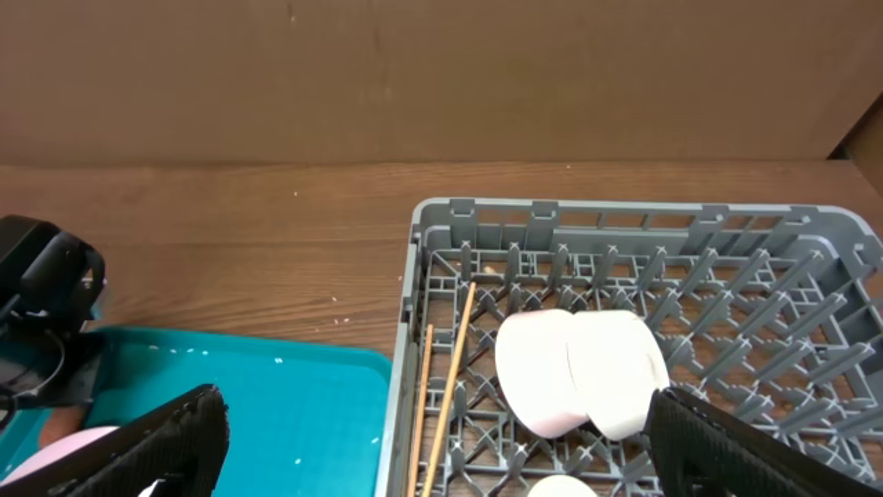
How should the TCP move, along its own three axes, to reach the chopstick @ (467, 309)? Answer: 27 millimetres to the right / 166 millimetres down / 300 millimetres forward
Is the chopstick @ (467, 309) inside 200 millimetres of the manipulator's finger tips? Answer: no
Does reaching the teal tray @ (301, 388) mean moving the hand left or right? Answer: left
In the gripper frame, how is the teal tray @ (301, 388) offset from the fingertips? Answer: 154 millimetres to the left / 279 millimetres down / 314 millimetres forward
